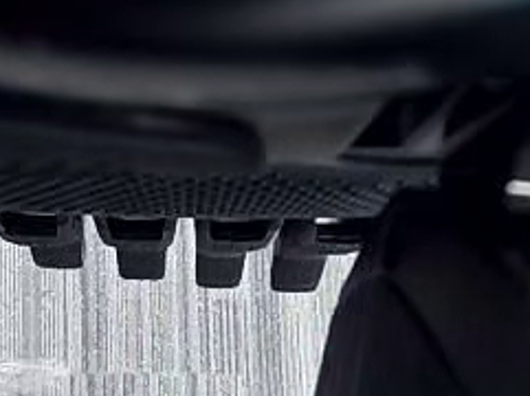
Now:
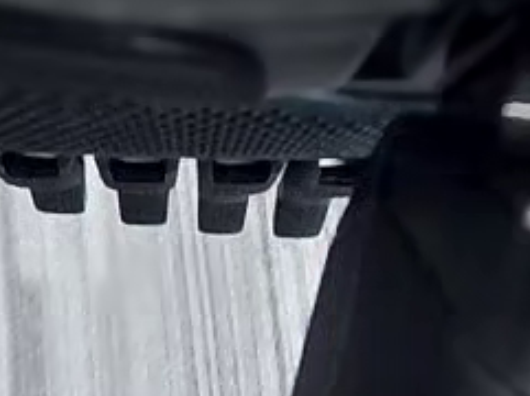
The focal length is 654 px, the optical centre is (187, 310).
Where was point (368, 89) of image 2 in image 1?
on the gripper
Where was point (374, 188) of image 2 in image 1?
on the gripper
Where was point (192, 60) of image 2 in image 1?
on the gripper
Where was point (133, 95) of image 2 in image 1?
on the gripper
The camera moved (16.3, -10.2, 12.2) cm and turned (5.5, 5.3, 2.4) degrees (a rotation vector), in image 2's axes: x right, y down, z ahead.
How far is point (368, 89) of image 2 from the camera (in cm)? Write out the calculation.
Same point in image 1: it moves with the camera, so can't triangulate
Depth by eye ≈ 5.3 cm
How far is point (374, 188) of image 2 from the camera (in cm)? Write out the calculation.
Same point in image 1: it moves with the camera, so can't triangulate
Depth by eye ≈ 5.2 cm
